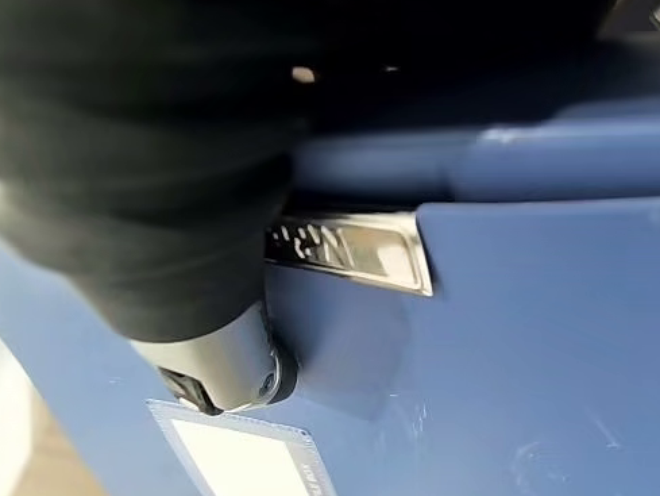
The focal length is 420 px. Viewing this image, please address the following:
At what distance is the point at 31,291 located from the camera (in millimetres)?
137

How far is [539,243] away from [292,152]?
0.156ft

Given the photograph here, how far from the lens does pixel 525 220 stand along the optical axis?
0.235 feet

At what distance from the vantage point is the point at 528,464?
0.094 meters

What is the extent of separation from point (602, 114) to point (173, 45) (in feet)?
0.192

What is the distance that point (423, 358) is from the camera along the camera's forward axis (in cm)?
9.4

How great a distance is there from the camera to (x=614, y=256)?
0.071m

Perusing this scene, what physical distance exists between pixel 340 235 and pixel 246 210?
0.019m

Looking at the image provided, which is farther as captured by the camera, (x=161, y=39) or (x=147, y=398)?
(x=147, y=398)

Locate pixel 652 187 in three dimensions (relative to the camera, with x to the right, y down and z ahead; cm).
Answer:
(4.9, -0.9, 6.3)

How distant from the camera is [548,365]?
0.275 ft

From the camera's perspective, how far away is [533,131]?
65 millimetres

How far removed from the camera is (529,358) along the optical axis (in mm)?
85

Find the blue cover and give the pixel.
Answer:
(571, 379)

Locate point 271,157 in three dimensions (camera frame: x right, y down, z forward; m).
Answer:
(-0.010, -0.016, 0.076)

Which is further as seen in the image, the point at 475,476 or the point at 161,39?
the point at 475,476

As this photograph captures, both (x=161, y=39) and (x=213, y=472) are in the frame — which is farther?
(x=213, y=472)

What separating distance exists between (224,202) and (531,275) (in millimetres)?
56
